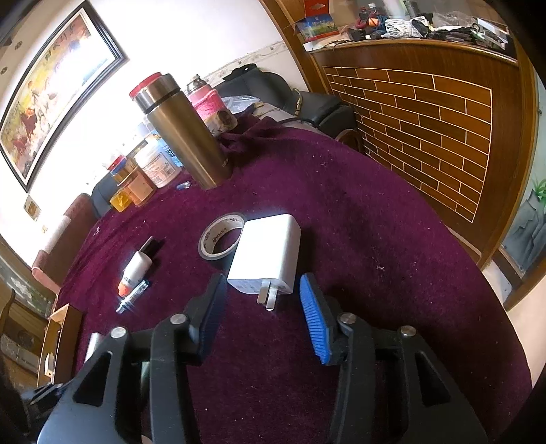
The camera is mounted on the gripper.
Depth to the spot at pixel column 314, row 101, please. [cm]
99.3
How far away does the spot at pixel column 393, row 74 sit from the point where this was shot, in cm?
47.2
Compute the depth of the spot at pixel column 347, row 137 in camera coordinates. [cm]
96.6
